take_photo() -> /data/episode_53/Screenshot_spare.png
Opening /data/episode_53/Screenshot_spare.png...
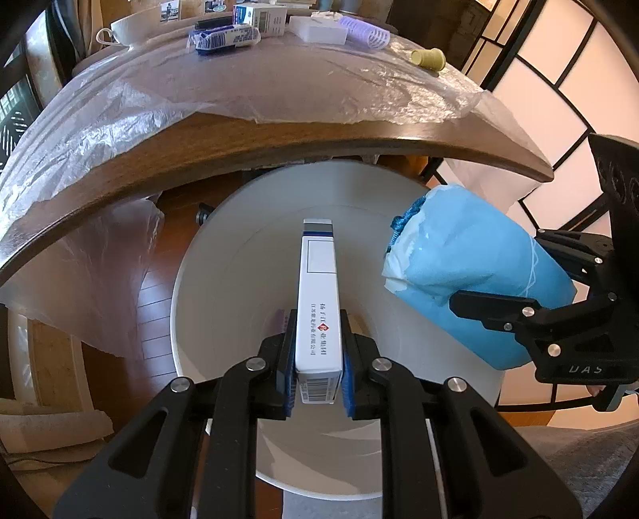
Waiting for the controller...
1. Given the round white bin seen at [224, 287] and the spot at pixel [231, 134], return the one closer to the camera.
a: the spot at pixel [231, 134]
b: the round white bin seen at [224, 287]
a
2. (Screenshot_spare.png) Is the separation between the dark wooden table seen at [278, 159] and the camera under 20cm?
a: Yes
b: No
a
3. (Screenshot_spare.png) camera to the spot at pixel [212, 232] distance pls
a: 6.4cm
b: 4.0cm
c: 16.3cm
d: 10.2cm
c
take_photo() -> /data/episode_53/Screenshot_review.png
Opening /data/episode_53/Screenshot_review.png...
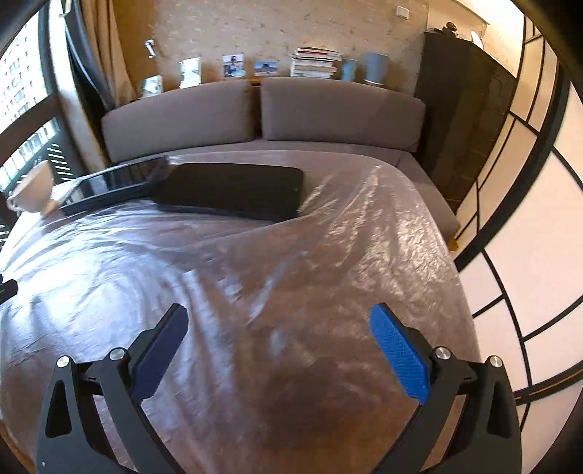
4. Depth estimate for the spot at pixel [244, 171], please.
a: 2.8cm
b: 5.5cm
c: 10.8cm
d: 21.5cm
d
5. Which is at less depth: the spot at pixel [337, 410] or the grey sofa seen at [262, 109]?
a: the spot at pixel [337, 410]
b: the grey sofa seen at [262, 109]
a
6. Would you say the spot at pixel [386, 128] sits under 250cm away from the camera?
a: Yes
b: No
a
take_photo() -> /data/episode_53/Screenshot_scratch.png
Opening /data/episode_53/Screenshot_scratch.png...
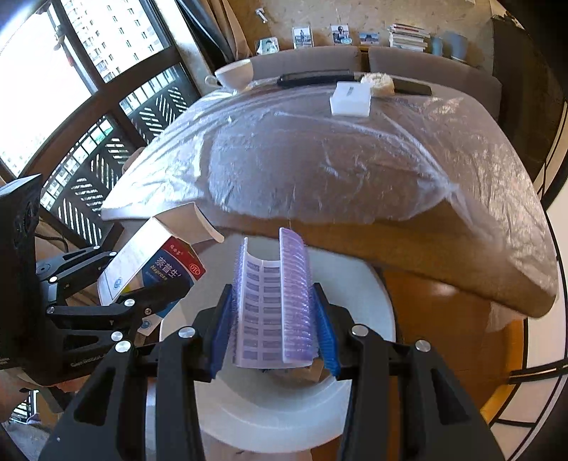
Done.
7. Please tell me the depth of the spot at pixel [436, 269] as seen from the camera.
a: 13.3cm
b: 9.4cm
a
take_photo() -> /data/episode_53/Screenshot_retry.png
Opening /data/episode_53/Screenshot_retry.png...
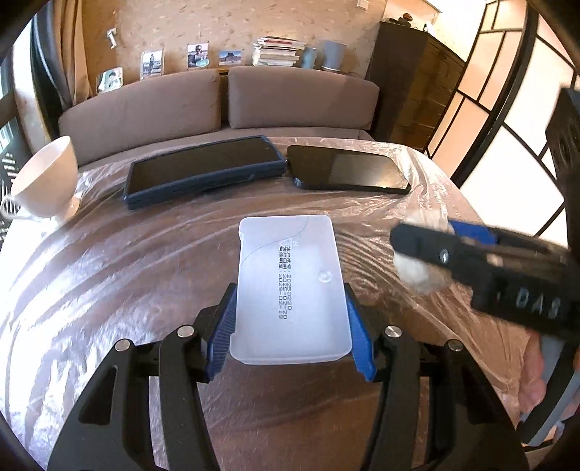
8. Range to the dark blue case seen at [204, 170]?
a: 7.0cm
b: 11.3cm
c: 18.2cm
c
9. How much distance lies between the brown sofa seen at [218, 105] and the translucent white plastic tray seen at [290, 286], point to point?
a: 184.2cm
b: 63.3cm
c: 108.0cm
c
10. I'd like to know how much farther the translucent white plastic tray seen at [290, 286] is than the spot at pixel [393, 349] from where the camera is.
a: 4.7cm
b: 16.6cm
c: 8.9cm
a
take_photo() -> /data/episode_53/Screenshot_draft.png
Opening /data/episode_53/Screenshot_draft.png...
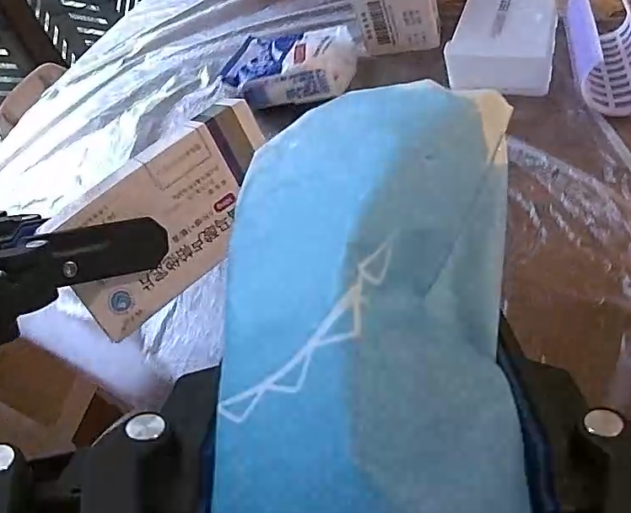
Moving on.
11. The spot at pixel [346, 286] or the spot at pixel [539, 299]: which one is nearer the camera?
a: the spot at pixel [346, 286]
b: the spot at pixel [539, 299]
a
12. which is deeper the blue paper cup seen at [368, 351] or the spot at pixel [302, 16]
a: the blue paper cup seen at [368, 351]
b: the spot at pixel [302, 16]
b
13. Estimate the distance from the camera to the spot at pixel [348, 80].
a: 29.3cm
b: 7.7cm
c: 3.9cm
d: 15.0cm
a
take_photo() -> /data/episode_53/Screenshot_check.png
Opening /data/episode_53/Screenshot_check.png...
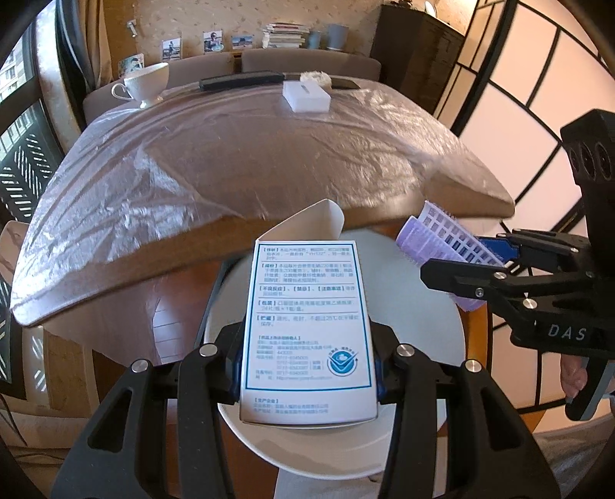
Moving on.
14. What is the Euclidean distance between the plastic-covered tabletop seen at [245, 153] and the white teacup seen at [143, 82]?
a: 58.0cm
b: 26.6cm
b
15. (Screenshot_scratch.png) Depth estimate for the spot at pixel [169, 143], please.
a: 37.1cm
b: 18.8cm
a
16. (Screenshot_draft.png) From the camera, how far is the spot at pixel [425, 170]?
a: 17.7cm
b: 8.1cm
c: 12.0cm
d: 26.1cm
b
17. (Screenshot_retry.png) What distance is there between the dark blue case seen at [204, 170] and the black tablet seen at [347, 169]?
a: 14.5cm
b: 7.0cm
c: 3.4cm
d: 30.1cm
a
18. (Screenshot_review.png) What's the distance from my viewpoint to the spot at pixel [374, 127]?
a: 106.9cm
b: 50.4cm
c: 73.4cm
a
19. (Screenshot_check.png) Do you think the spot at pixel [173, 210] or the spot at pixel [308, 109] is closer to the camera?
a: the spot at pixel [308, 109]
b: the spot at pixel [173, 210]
b
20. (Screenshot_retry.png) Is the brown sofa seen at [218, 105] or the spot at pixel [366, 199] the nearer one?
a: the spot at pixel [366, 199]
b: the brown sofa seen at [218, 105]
a
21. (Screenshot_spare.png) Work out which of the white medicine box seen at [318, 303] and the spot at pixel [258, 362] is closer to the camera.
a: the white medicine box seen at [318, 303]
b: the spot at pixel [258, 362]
b
